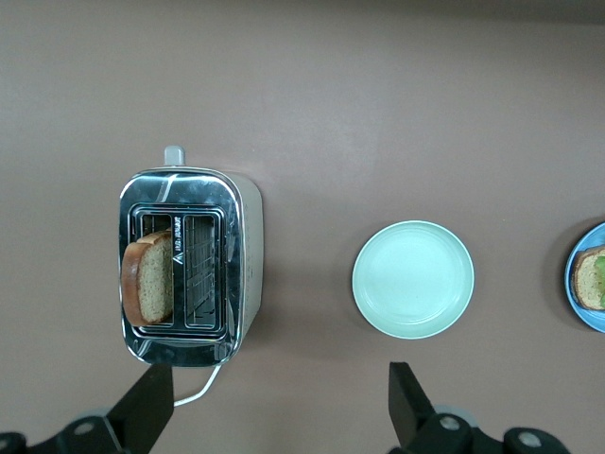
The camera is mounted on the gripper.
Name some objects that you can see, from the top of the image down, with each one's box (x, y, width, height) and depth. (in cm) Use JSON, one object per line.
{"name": "silver toaster", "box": [119, 146, 145, 221], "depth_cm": 43.4}
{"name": "mint green plate", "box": [353, 220, 122, 120], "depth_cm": 61.3}
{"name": "bread slice", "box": [121, 231, 52, 95], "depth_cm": 41.6}
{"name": "bread slice", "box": [573, 246, 32, 64], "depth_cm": 59.3}

